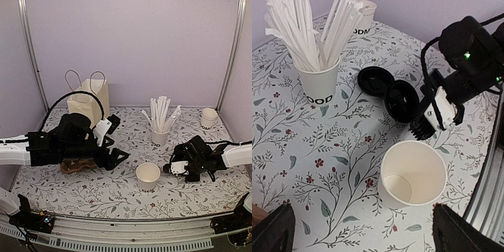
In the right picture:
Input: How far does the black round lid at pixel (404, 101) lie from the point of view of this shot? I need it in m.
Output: 0.396 m
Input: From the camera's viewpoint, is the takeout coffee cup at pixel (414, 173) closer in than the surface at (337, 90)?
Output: yes
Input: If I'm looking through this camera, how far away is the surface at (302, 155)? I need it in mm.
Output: 322 mm
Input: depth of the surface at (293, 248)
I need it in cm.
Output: 23.1 cm
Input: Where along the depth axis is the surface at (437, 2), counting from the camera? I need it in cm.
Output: 53.0 cm
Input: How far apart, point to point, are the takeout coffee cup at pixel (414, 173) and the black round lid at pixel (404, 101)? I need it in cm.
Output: 16.2 cm
